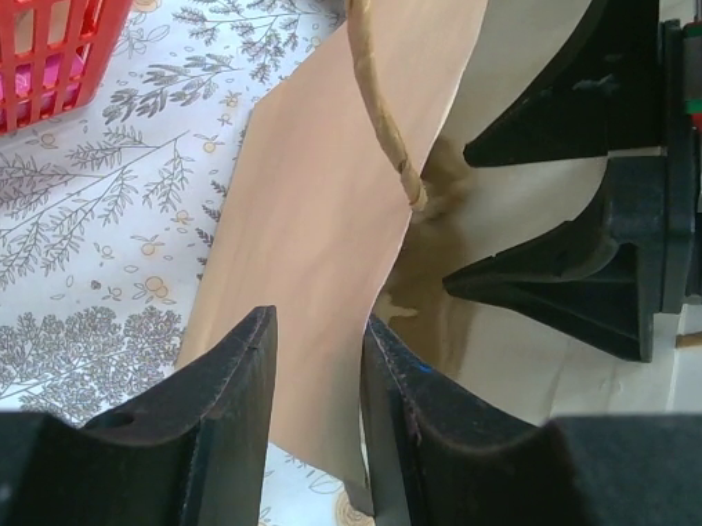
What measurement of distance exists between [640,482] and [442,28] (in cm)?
15.6

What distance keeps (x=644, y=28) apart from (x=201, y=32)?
12.91 inches

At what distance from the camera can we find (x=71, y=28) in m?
0.23

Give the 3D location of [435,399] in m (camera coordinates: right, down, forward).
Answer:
(0.013, 0.021, 0.085)

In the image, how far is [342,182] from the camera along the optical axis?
0.19 m

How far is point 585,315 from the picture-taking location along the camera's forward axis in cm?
19.3

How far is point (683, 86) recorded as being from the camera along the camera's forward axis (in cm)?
13.7

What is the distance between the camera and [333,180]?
0.639 feet

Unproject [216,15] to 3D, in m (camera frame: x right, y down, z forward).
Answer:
(-0.104, -0.191, 0.410)

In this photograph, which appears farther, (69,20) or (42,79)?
(42,79)

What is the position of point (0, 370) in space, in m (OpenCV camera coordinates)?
(-0.212, 0.065, 0.315)

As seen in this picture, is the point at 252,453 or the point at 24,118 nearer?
the point at 252,453

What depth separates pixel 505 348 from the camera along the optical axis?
23.7 cm

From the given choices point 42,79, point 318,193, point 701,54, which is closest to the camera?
point 701,54

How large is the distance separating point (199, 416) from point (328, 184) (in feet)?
0.43

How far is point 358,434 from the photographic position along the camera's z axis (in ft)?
0.48

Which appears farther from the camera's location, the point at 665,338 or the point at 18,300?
the point at 18,300

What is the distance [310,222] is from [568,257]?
8.8cm

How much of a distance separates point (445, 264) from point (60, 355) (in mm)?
243

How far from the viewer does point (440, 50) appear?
16.0 centimetres

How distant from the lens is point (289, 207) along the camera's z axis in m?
0.22

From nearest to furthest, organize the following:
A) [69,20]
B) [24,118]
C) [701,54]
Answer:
1. [701,54]
2. [69,20]
3. [24,118]

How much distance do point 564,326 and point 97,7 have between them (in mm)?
240
